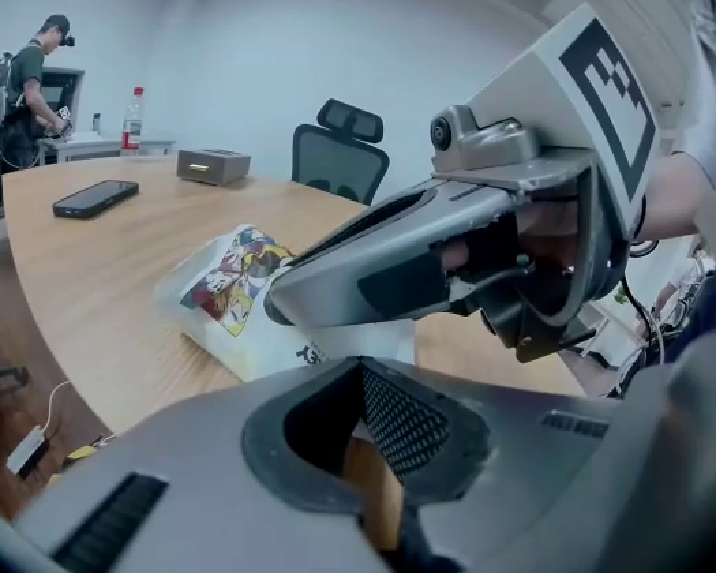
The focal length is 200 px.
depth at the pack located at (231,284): 11.2 centimeters
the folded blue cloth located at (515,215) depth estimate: Not in view
